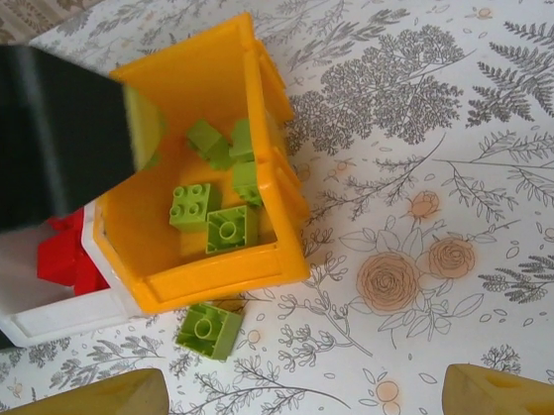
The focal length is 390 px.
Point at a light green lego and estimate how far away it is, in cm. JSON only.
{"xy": [232, 228], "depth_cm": 27.8}
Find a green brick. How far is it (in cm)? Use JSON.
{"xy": [194, 200], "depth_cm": 29.2}
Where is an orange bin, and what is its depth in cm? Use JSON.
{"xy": [219, 78], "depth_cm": 29.5}
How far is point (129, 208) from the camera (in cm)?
26.1
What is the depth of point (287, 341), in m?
0.255
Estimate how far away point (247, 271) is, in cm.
23.8
